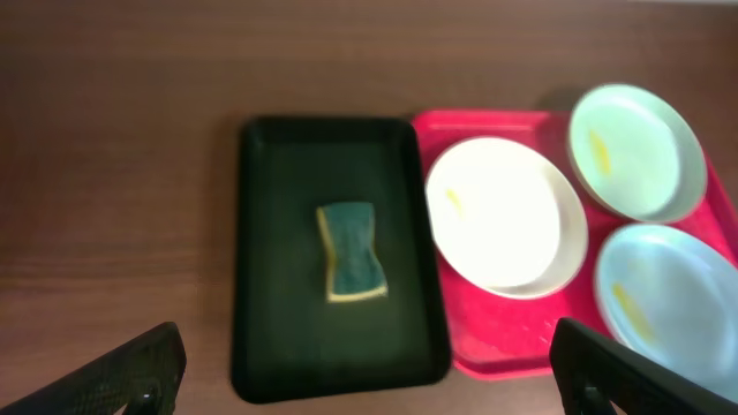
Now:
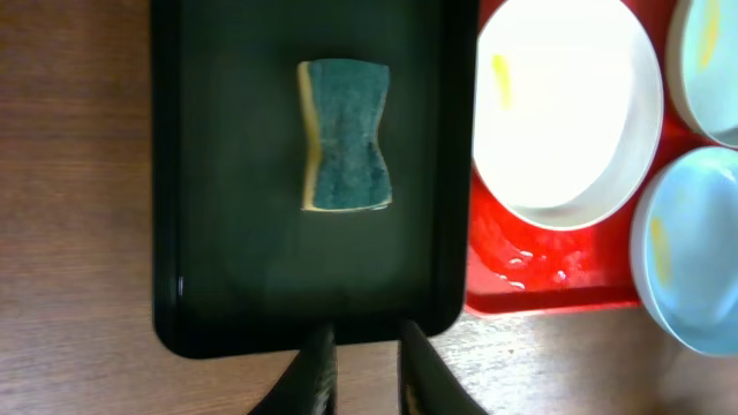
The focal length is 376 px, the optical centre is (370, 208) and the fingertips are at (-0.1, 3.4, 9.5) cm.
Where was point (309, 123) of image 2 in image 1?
[326, 242]
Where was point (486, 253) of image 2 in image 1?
[474, 327]
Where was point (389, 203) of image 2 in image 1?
[386, 289]
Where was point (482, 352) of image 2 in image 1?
out of view
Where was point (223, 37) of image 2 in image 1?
[273, 201]
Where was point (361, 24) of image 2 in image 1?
[354, 183]
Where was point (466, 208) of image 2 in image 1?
[437, 284]
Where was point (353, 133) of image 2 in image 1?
[353, 244]
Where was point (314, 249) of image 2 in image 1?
[337, 329]
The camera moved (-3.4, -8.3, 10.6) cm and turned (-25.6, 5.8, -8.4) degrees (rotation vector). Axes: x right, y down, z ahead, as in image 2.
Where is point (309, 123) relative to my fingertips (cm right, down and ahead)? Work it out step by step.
Match in image 1: (326, 242)
Lens distortion: small
With the camera's turn undone = (326, 242) rotated by (25.6, -5.8, 8.4) degrees = (290, 57)
Disparity in y = 57 - 123 = -66 px
Pixels from centre = 57 - 208 = -151 px
Depth = (focal length * move down - pixels from centre * move ahead) / disparity = (376 * (-8.3) - (-151) * 10.6) / (-66) = (-3120.8 - (-1600.6)) / (-66) = -1520.2 / (-66) = 23.0 cm
Right of the camera = (x - centre x) * depth / focal length = (309 - 370) * 23.0 / 376 = -3.7 cm
Down from the camera = (y - centre y) * depth / focal length = (123 - 208) * 23.0 / 376 = -5.2 cm
Offset = (right, down, depth) - fingertips = (-3.7, -5.2, 23.0) - (-0.1, 3.4, 9.5) = (-3.6, -8.6, 13.5) cm
Would closing now pinch that exact spot? no
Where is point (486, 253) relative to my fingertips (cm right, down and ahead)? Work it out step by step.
Match in image 1: (474, 327)
Lens distortion: small
With the camera's turn undone = (474, 327) rotated by (25.6, -5.8, 8.4) degrees = (425, 165)
Disparity in y = 165 - 253 = -88 px
Pixels from centre = 165 - 208 = -43 px
Depth = (focal length * move down - pixels from centre * move ahead) / disparity = (376 * (-8.3) - (-43) * 10.6) / (-88) = (-3120.8 - (-455.8)) / (-88) = -2665 / (-88) = 30.3 cm
Right of the camera = (x - centre x) * depth / focal length = (486 - 370) * 30.3 / 376 = 9.3 cm
Down from the camera = (y - centre y) * depth / focal length = (253 - 208) * 30.3 / 376 = 3.6 cm
Offset = (right, down, depth) - fingertips = (9.3, 3.6, 30.3) - (-0.1, 3.4, 9.5) = (9.4, 0.2, 20.8) cm
Would closing now pinch that exact spot? no
